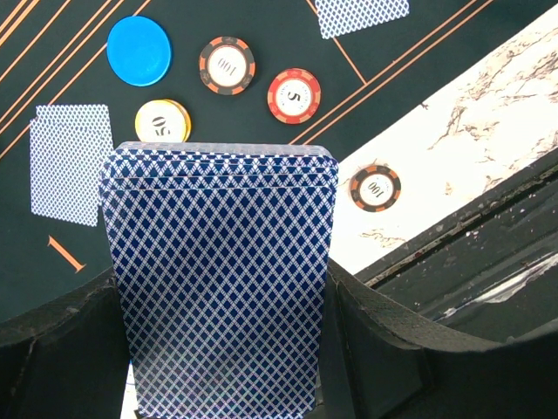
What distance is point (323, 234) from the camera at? 108 millimetres.
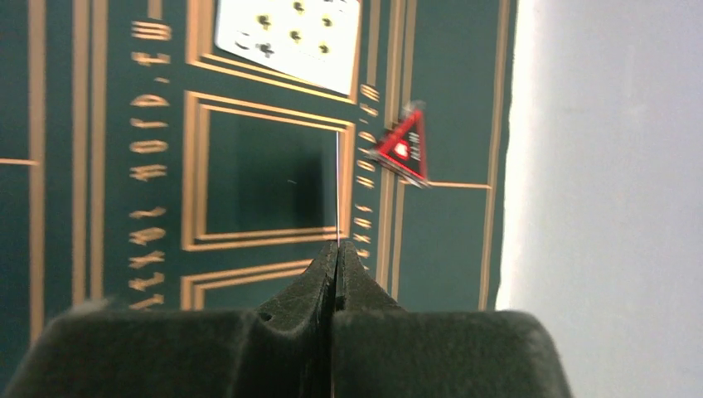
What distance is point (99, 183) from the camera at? 152 millimetres.
